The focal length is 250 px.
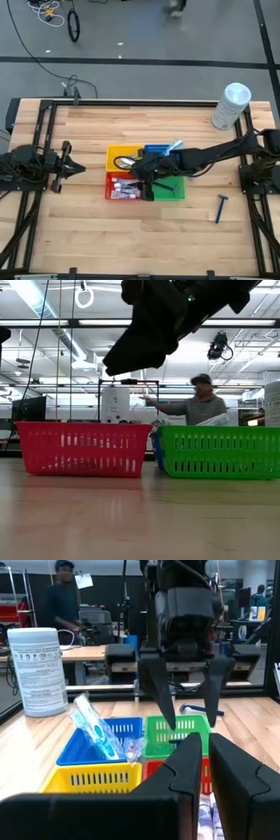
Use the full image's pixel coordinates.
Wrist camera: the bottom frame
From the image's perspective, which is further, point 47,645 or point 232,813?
point 47,645

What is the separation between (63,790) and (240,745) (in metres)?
0.321

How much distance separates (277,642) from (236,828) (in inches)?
29.70

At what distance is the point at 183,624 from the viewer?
0.861 feet

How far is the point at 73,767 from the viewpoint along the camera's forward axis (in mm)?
343

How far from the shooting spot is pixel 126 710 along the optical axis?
69.4cm

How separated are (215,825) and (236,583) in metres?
4.357

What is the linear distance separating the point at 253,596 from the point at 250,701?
3.236 meters

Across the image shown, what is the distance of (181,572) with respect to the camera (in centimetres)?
28.2

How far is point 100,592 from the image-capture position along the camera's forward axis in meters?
4.137

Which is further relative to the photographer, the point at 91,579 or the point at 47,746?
the point at 91,579

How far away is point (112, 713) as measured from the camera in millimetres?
681

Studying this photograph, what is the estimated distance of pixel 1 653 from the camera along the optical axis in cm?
204.3

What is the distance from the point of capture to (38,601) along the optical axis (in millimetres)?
4099

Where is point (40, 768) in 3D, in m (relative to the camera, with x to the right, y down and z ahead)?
(-0.163, 0.116, 0.454)

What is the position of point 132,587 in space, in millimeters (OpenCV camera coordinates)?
(-95, -1672, 3825)

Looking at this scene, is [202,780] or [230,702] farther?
[230,702]
